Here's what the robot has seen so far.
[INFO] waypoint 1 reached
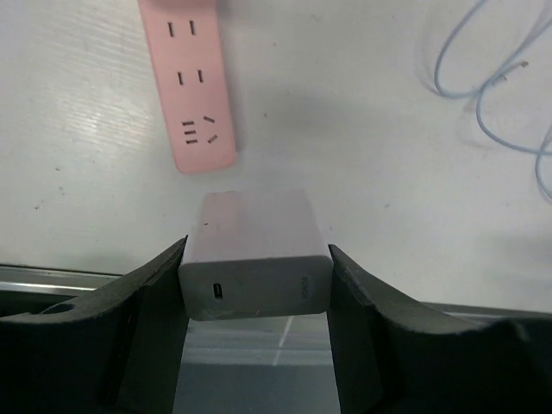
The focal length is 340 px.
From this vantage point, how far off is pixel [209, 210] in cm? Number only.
14.3

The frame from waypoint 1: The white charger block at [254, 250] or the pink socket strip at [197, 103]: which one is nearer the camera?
white charger block

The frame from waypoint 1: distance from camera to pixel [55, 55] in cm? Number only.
21.8

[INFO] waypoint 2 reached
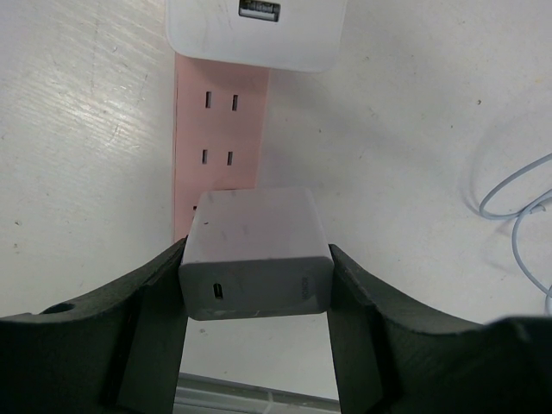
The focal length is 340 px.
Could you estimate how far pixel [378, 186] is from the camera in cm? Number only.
23.2

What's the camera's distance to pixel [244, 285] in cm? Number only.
11.8

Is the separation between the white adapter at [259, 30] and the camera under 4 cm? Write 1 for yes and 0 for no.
0

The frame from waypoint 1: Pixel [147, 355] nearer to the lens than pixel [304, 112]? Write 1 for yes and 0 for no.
1

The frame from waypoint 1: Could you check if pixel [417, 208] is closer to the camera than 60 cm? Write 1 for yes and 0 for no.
1

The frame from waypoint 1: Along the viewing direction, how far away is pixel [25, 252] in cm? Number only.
26.9

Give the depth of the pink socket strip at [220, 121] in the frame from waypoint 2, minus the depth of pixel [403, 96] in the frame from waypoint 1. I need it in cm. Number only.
-11.8

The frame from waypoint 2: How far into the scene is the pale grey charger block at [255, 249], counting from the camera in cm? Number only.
11.9

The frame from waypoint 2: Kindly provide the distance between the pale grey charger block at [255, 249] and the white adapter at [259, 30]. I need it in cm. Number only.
7.0

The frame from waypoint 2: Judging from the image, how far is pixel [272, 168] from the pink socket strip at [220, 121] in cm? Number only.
5.6

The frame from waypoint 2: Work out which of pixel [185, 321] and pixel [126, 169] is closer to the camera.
pixel [185, 321]

